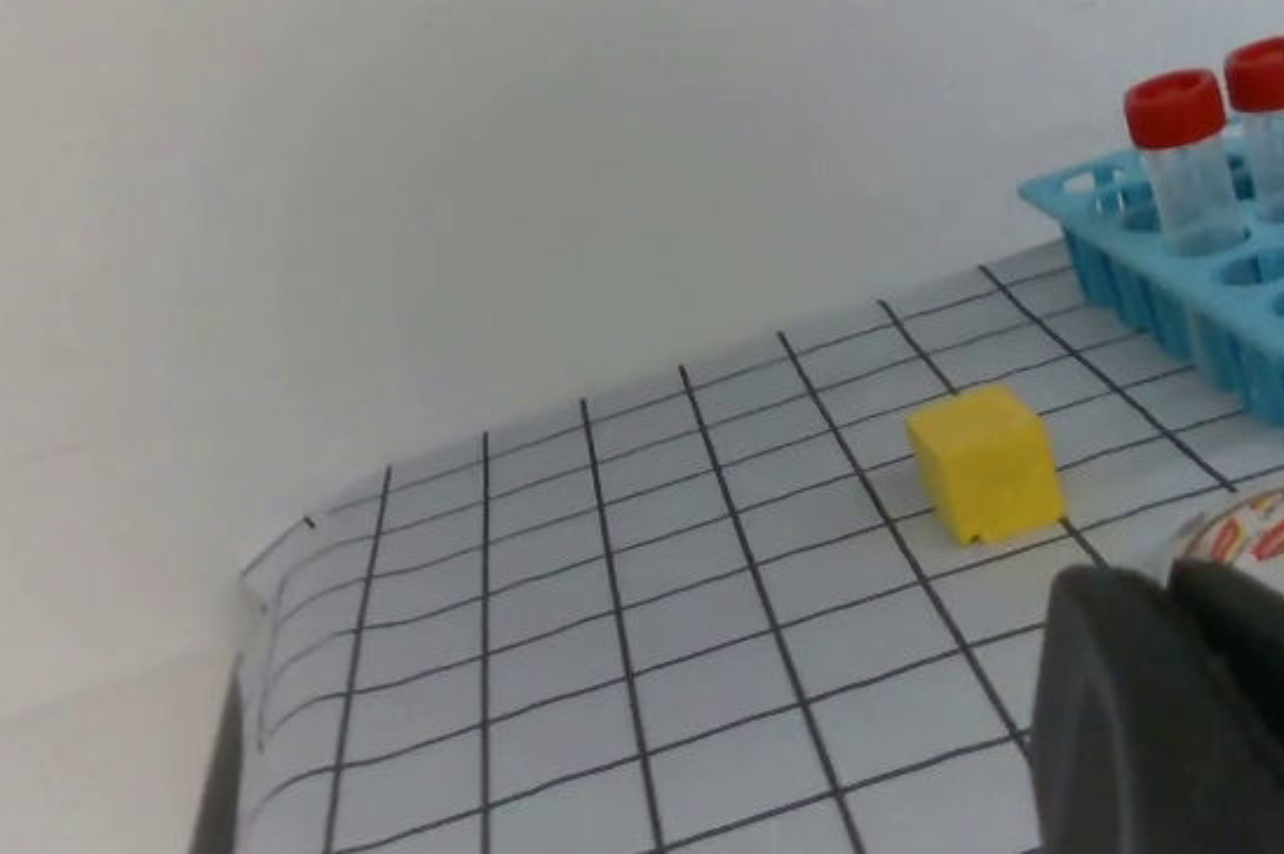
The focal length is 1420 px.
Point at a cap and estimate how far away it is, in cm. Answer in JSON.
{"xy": [1273, 73], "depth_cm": 47.1}
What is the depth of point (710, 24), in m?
0.643
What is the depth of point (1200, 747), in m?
0.084
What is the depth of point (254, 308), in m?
0.667
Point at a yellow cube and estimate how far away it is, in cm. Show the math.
Location: (982, 444)
Edge pixels: (964, 395), (1009, 536)
Apparent span = sqrt((1009 - 964)^2 + (536 - 395)^2) = 148 px
Real span: about 5.0 cm
Distance = focal length * real span / apparent span = 1420 * 5.0 / 148 = 48.0 cm
